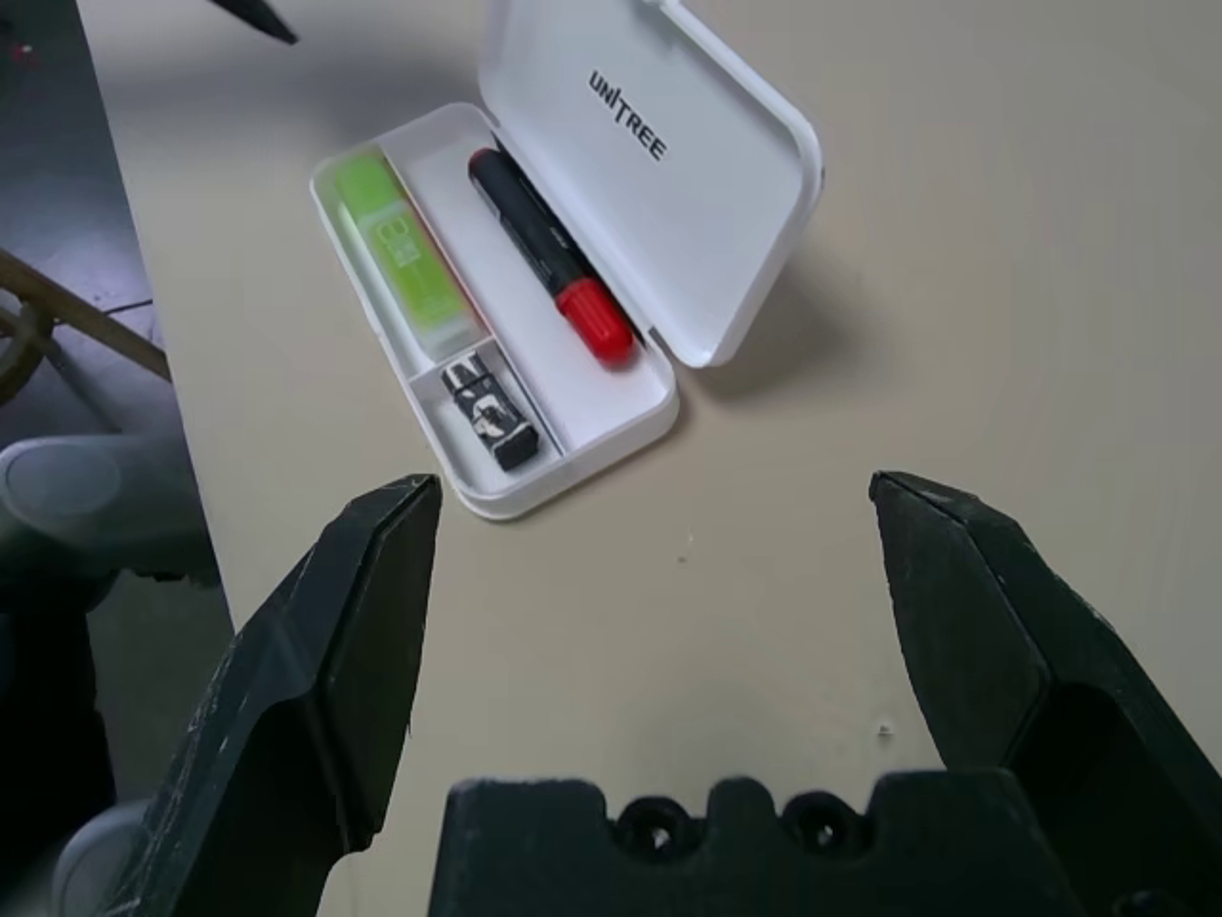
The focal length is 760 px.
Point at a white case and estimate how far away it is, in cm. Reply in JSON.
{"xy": [690, 234], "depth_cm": 25.4}
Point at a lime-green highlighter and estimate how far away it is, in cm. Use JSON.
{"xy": [430, 297], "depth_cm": 29.6}
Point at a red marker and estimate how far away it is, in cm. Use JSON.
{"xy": [548, 249], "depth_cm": 29.7}
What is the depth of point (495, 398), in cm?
26.9
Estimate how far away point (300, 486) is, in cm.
27.7
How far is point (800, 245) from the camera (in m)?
0.299
